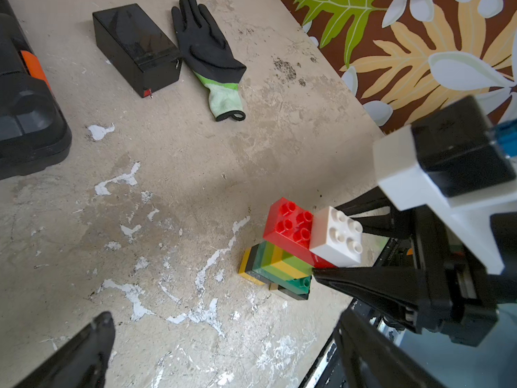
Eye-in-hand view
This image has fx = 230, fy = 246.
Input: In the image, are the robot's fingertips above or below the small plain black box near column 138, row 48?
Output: Below.
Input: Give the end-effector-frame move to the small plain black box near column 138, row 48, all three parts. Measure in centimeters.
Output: 11.9 cm to the left; 10.9 cm up; 28.2 cm forward.
